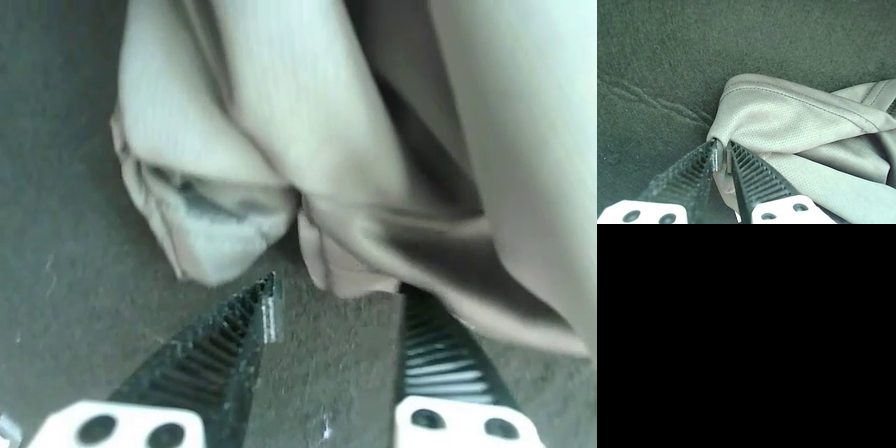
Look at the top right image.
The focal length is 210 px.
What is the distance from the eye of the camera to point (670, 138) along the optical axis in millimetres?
206

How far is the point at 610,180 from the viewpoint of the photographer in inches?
8.49

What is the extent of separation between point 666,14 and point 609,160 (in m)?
0.157

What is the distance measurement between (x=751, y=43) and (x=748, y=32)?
0.011 meters

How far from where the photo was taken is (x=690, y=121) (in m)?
0.203

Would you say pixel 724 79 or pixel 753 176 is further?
pixel 724 79

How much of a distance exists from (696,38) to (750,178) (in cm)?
15.4

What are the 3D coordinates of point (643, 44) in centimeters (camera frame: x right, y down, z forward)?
(-10.2, -6.4, 20.9)

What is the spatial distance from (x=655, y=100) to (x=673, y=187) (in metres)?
0.142

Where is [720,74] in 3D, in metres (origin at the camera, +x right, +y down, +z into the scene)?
(-0.025, -0.033, 0.201)

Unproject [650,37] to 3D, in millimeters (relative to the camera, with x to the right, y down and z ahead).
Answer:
(-94, -71, 207)

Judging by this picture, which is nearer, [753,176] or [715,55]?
[753,176]

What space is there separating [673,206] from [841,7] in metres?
0.203

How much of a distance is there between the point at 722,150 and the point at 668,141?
9.7 cm

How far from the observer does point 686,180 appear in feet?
0.303

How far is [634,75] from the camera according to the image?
211 mm

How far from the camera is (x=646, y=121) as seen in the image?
20.9 centimetres

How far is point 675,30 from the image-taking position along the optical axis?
205 millimetres

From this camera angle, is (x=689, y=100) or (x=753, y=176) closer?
(x=753, y=176)

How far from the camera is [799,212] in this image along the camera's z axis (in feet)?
0.244

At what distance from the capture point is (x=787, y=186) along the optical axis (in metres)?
0.090
